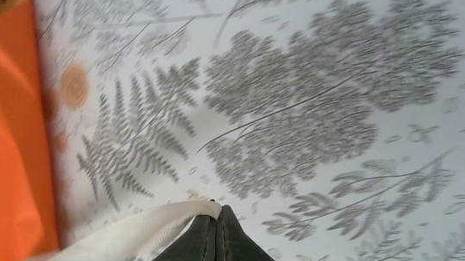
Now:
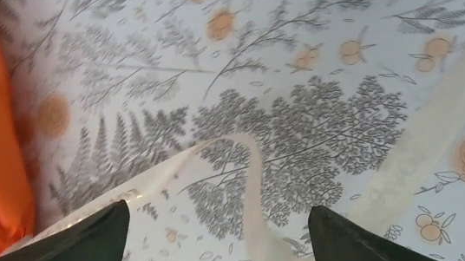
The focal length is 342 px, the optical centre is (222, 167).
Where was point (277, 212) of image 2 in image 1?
[302, 165]
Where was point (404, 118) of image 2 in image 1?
[454, 33]
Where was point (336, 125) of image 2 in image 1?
[365, 55]
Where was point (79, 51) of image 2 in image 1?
[90, 15]
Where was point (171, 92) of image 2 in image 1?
[181, 44]
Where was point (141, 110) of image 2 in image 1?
[154, 68]
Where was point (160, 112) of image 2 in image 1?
[173, 67]
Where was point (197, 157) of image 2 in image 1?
[212, 111]
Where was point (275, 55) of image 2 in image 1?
out of view
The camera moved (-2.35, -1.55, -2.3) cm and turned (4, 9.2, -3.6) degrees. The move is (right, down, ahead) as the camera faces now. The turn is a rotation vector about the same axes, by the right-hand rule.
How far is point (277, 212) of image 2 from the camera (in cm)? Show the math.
In image 1: (302, 165)
Lens distortion: small
Without the rotation = (302, 165) rotated by (-4, -9.2, 3.6) degrees = (245, 192)
Disparity in x = 245 - 277 = -32 px
Pixels from centre = 245 - 222 = 23 px
Depth = (focal length · move right - pixels from centre · move ahead) / disparity = (342 · (-2.35) - 23 · (-2.3)) / (-32) = (-803.7 - (-52.9)) / (-32) = -750.8 / (-32) = 23.5 cm
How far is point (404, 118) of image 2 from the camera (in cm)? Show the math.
In image 1: (454, 33)
Lens distortion: small
Without the rotation = (454, 33) rotated by (-4, -9.2, 3.6) degrees = (383, 82)
Disparity in y = 82 - 118 = -36 px
Pixels from centre = 82 - 167 = -85 px
Depth = (focal length · move down - pixels from centre · move ahead) / disparity = (342 · (-1.55) - (-85) · (-2.3)) / (-36) = (-530.1 - 195.5) / (-36) = -725.6 / (-36) = 20.2 cm
